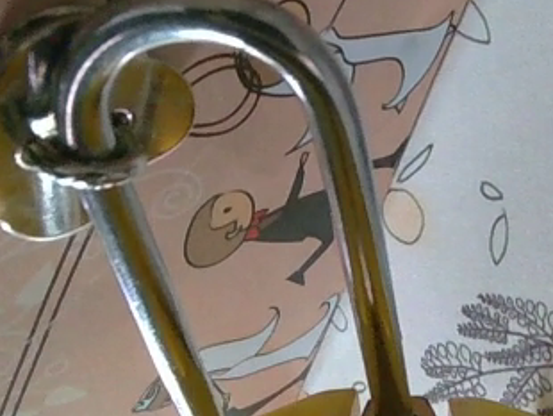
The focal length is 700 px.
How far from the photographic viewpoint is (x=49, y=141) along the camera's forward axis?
8.6 centimetres

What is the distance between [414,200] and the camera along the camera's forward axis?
10.8cm

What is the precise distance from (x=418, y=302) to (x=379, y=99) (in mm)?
35

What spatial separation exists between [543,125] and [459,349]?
0.040 m

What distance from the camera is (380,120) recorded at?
103mm

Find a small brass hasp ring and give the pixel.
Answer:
[90, 131]

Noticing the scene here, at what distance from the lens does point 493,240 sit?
3.83 inches

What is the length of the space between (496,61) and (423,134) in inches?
0.70

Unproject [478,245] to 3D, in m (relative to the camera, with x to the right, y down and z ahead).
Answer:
(0.030, 0.006, 0.100)

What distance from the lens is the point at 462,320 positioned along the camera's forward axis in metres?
0.106

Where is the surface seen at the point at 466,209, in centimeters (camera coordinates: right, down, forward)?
(2.8, 0.0, 10.0)

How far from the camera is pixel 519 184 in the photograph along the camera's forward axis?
9.1 centimetres

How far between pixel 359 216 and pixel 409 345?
39 mm

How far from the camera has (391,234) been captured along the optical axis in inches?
4.49

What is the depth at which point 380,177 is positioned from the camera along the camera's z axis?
112mm
